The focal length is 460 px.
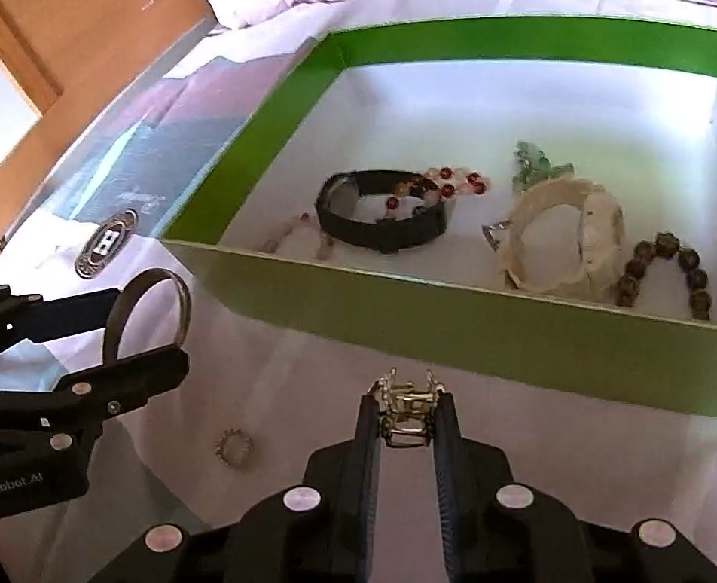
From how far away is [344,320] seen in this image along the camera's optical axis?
0.683 ft

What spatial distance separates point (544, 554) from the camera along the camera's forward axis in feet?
0.189

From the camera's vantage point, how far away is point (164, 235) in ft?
0.743

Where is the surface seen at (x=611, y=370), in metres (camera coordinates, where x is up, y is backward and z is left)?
(-0.028, -0.146, -0.090)

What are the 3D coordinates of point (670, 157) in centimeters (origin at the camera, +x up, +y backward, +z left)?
(8.0, -21.9, -18.1)

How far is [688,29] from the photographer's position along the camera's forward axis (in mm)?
181

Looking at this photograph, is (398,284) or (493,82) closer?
(398,284)

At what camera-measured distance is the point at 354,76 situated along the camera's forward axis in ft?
1.077

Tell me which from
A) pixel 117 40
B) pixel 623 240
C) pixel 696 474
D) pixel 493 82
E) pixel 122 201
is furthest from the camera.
pixel 117 40

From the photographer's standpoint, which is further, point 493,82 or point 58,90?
point 58,90

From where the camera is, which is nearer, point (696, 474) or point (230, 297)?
point (696, 474)

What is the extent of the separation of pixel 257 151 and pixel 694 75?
27.4 cm

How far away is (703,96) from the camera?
8.14 inches

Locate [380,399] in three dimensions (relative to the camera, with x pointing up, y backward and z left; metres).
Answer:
(-0.029, -0.123, -0.006)

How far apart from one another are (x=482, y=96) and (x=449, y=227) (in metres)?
0.115

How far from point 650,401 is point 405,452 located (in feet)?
0.346

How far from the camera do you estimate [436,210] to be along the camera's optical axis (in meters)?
0.238

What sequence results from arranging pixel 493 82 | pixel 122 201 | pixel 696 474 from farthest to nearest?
pixel 122 201 > pixel 493 82 > pixel 696 474

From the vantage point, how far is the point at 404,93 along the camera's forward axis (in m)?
0.323

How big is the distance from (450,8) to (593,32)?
0.850ft

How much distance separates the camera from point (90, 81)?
1.817ft

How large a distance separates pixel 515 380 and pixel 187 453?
174 millimetres

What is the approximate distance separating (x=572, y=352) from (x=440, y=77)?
0.228 meters
